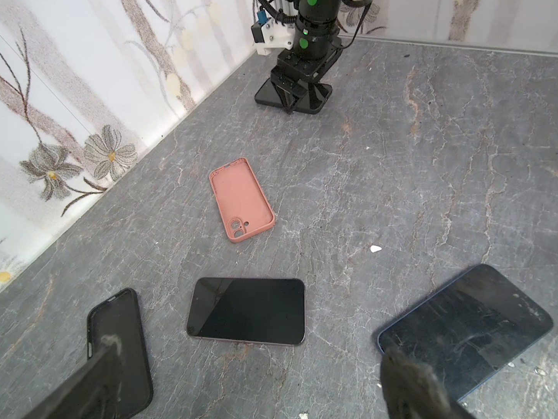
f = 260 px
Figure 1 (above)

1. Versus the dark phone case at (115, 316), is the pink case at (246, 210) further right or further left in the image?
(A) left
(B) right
B
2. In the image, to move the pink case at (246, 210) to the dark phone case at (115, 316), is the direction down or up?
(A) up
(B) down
B
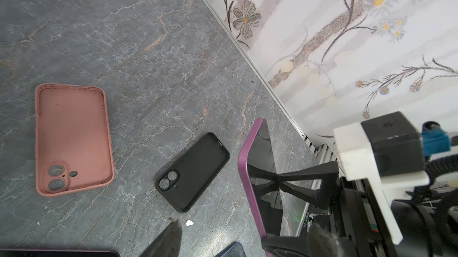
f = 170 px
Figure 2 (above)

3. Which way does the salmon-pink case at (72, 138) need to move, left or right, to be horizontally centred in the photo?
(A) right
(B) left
A
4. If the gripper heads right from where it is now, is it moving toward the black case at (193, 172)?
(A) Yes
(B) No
B
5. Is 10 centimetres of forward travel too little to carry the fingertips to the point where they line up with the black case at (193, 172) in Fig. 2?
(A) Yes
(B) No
A
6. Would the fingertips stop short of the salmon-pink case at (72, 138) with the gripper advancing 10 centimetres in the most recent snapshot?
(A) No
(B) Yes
B
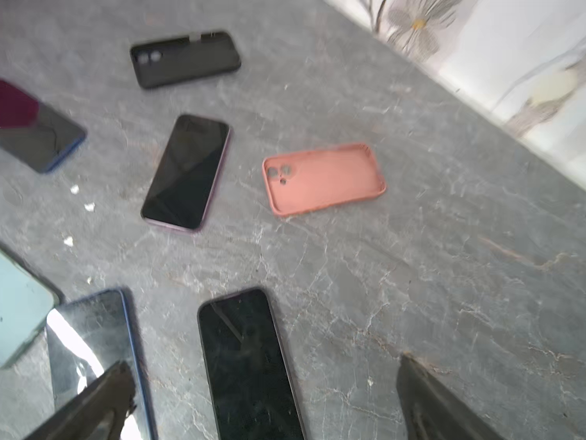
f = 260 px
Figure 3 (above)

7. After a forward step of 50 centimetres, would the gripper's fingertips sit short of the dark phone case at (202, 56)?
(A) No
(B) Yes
A
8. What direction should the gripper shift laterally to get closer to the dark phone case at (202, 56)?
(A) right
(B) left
B
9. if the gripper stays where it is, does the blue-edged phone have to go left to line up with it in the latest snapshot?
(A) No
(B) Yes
A
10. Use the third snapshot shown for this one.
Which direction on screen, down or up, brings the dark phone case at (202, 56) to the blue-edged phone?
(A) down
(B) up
A
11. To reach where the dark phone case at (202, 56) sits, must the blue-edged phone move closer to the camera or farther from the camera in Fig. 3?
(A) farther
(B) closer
A
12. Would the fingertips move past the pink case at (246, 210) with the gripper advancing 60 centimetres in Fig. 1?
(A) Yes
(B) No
A
